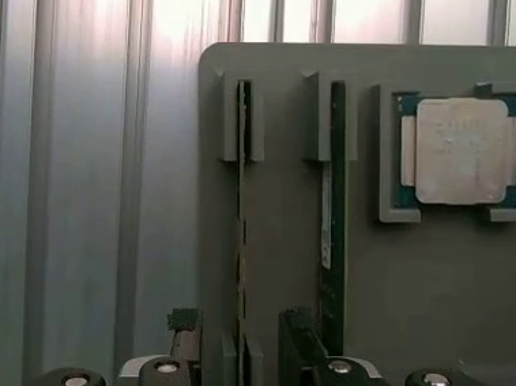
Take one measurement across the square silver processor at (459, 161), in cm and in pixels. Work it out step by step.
Actual size ≈ 4.3 cm
Opposite edges: (459, 98), (459, 204)
Size in the image = 204 − 98 = 106 px
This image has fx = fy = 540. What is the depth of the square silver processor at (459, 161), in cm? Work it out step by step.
Distance = focal length × actual size / size in the image = 540 × 4.3 / 106 = 21.9 cm
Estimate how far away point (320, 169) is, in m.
0.228
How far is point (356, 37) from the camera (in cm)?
23.5
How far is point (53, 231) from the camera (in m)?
0.232
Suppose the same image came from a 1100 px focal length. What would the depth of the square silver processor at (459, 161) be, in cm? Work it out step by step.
Distance = focal length × actual size / size in the image = 1100 × 4.3 / 106 = 44.6 cm
